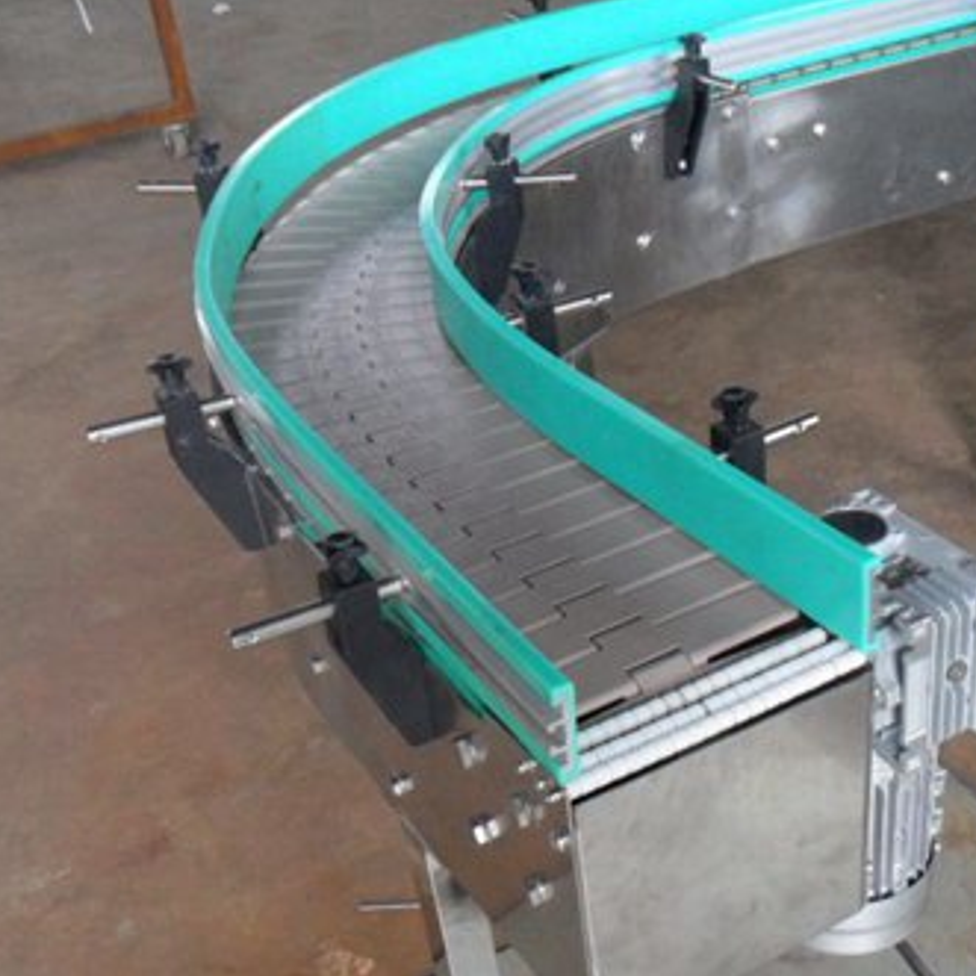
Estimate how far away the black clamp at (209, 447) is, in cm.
103.2
